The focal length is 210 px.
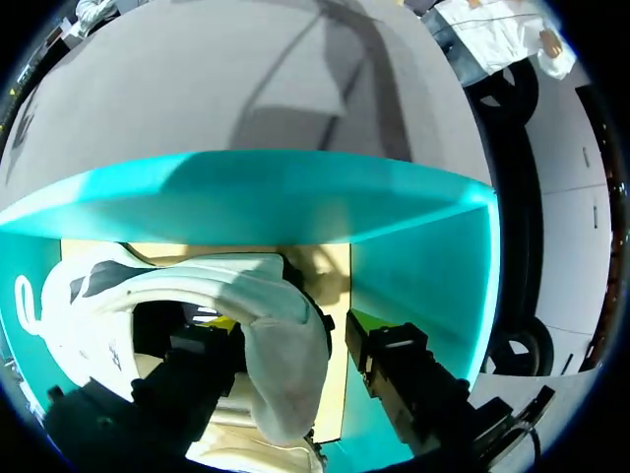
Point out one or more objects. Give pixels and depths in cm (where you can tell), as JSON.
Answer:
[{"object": "shoe", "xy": [285, 374]}, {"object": "teal box wall", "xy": [423, 266], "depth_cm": 8.8}]

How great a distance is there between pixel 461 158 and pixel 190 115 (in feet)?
1.14

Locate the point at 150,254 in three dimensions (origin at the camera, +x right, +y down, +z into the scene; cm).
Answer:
(-14.2, 1.7, 14.8)

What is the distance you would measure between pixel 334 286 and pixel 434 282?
0.11m

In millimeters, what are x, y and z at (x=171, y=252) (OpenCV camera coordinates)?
(-118, 14, 152)

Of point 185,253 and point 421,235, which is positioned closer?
point 421,235

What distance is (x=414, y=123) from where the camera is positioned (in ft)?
0.69

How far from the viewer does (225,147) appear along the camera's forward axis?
0.17 m

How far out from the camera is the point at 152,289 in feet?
0.21

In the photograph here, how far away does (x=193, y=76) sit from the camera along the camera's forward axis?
161 millimetres

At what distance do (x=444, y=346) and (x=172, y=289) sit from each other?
4.55 inches

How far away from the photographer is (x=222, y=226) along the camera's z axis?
0.264 feet

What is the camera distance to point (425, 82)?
22.3cm

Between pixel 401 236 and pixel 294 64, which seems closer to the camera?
pixel 401 236

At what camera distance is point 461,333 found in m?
0.06

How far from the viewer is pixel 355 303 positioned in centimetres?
17.1

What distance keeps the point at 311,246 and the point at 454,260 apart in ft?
0.40
